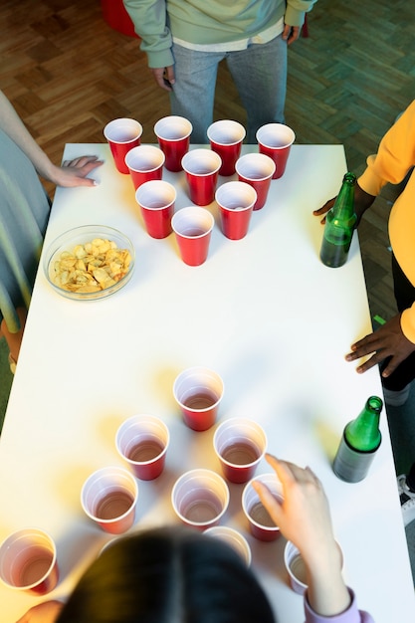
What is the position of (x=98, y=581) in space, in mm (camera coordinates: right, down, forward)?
(-120, 295, 586)

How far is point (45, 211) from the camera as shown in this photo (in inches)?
53.0

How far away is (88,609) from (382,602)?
467mm

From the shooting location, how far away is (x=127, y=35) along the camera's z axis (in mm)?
3117

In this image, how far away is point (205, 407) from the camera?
1.00m

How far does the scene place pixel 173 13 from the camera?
1.55m

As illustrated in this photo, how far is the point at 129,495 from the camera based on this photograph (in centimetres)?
88

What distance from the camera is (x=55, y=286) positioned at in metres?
1.14

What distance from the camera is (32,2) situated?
3.37 meters

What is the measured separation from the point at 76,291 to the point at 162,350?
0.78 feet

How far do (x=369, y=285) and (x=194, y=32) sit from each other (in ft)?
3.60

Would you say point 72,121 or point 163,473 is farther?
point 72,121

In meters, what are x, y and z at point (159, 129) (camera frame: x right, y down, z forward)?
(-0.12, -0.46, 1.35)

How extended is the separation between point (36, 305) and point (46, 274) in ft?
0.24

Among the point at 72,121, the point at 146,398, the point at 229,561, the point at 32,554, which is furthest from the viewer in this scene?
the point at 72,121

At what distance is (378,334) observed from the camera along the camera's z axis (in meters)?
1.05

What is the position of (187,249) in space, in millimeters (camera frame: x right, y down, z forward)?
(-43, -134, 1157)

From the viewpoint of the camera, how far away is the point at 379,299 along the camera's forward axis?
203 centimetres

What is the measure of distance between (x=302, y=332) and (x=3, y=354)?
1264 mm

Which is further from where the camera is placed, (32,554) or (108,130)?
(108,130)

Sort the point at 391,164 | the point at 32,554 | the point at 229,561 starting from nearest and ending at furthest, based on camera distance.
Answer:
the point at 229,561
the point at 32,554
the point at 391,164

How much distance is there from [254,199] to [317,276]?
0.23 meters

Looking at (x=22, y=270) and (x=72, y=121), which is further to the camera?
(x=72, y=121)
